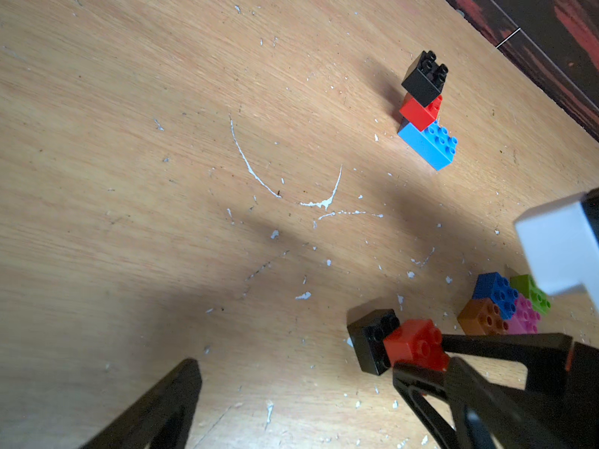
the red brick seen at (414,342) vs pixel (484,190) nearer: red brick seen at (414,342)
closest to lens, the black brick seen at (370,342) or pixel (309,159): black brick seen at (370,342)
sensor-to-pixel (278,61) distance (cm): 23.1
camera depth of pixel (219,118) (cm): 19.2
